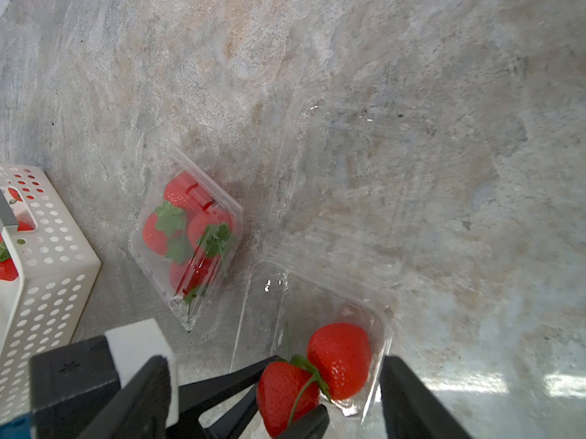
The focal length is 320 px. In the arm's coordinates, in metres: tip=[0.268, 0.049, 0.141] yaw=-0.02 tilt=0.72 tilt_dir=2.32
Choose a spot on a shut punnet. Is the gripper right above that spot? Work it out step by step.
Shut punnet: at (190, 232)
Where the gripper would land: (386, 280)
Offset right in the image: about -0.137 m
Offset up in the image: about 0.025 m
Image right, in the arm's axes = (cos(yaw), sin(yaw)) = (cos(-0.02), sin(-0.02)) = (1.000, -0.020)
Image up, in the arm's axes = (-sin(yaw), cos(yaw)) = (0.020, 1.000)
Move = offset right * image right + offset up * image up = -0.137 * (1.000, -0.020) + 0.025 * (0.020, 1.000) = (-0.137, 0.028) m
Goal = tip + move = (0.268, 0.049) + (-0.137, 0.028) = (0.131, 0.077) m
Length of the move = sqrt((-0.137)^2 + 0.028^2) = 0.140 m
Lined up (within 0.02 m)? 0.140 >= 0.02, so no
